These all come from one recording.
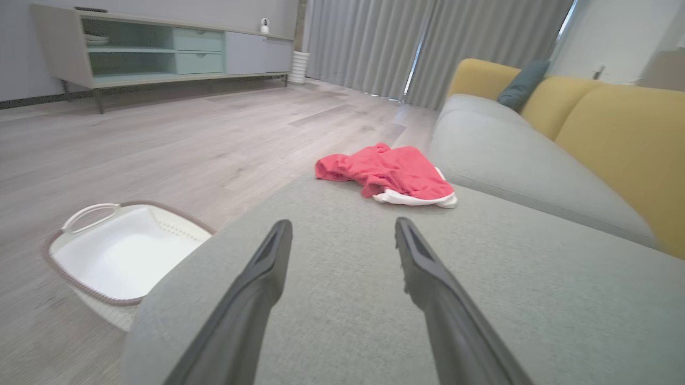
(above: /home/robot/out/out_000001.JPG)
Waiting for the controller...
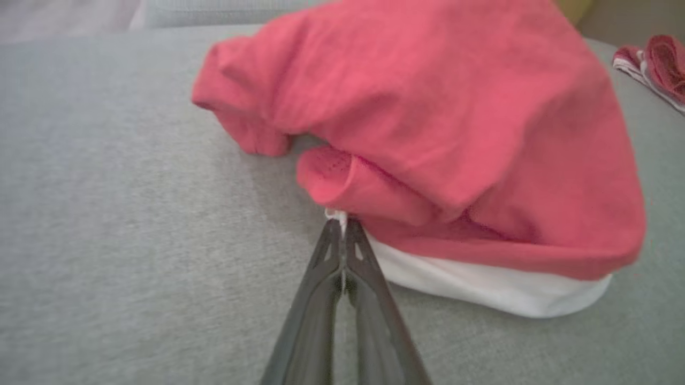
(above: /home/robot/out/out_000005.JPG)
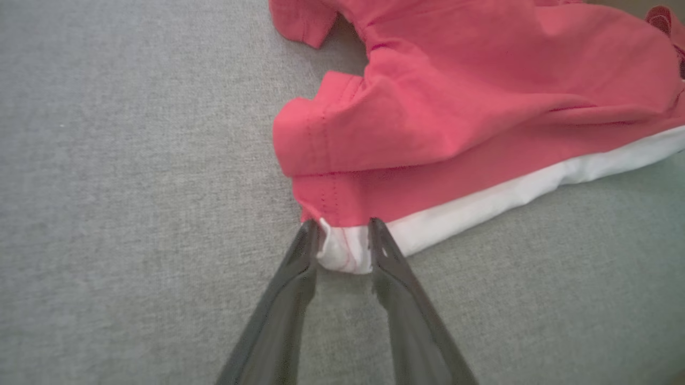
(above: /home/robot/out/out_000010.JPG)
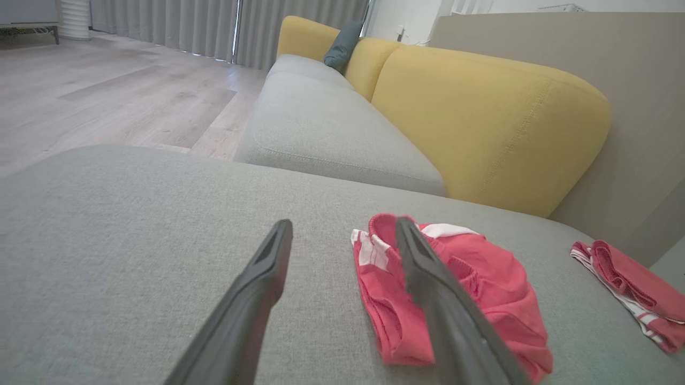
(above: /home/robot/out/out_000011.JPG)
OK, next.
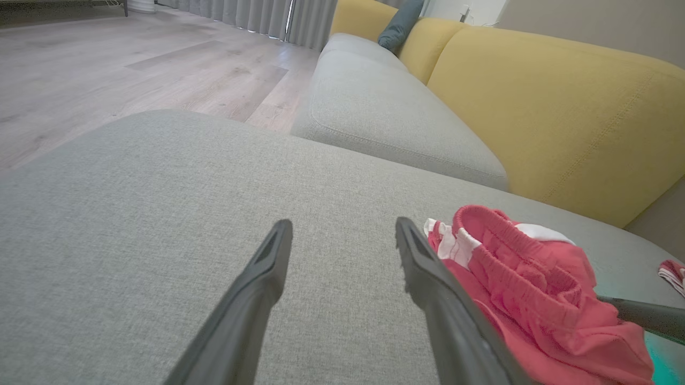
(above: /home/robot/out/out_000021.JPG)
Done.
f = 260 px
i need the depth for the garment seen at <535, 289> 0.17m from the camera.
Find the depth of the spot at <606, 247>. Somewhere near 0.38m.
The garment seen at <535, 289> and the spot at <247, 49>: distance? 2.76m
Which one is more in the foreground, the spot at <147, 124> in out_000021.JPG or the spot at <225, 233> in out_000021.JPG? The spot at <225, 233> in out_000021.JPG is nearer the lens.
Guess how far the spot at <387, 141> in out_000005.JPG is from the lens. 0.08m.
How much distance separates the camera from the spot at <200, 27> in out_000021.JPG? 2.56m from the camera.
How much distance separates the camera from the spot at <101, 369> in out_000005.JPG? About 0.09m.
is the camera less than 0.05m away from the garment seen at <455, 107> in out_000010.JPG no
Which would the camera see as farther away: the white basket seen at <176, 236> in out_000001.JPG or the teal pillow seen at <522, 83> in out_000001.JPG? The teal pillow, by depth.
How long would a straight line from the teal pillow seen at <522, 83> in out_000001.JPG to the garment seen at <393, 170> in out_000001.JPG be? Around 2.36m, point to point.
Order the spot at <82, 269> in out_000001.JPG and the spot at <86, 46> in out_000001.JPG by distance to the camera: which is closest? That would be the spot at <82, 269> in out_000001.JPG.
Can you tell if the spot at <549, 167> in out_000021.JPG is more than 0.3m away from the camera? yes
